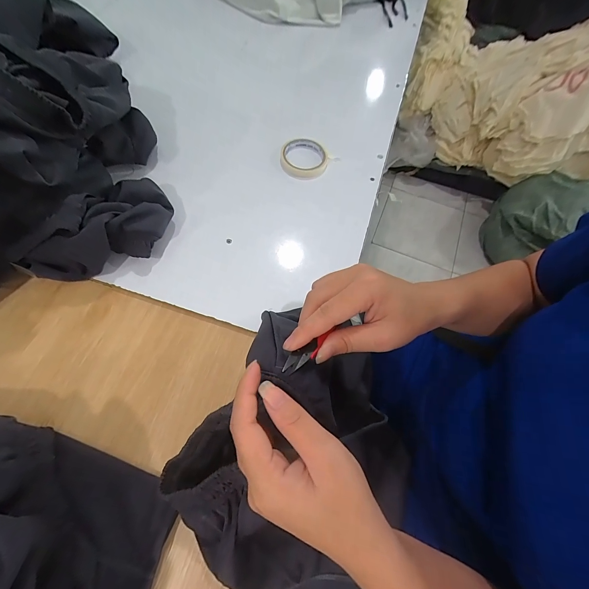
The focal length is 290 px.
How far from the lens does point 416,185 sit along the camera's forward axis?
158.0cm

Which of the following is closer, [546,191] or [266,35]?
[266,35]

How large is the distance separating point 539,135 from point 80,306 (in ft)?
5.385

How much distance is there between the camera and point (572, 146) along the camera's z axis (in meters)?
1.198

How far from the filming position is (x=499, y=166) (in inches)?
54.14

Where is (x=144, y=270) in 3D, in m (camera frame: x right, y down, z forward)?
(-0.235, -0.037, 0.451)

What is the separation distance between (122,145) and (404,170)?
149.8 cm

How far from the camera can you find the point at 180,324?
0.422 metres

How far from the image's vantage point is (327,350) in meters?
0.232

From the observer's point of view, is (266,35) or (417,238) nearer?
(266,35)

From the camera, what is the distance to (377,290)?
0.739 ft

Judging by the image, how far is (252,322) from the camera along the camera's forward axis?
0.749 m

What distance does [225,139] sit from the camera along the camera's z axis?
132.7cm

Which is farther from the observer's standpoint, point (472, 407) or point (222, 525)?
point (472, 407)

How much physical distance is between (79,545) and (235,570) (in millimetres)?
171

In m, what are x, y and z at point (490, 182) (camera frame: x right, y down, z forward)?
(1.074, -0.611, 1.582)

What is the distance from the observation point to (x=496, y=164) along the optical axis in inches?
54.56

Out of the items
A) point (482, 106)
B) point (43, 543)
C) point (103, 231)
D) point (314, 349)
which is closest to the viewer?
point (314, 349)

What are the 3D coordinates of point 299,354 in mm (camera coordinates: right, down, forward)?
(4, 48, 232)

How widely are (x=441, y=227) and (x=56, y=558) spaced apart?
166.2 cm

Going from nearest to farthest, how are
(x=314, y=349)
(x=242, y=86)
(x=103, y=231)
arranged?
1. (x=314, y=349)
2. (x=103, y=231)
3. (x=242, y=86)

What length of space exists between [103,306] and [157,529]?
0.978ft

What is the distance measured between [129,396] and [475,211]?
1751mm
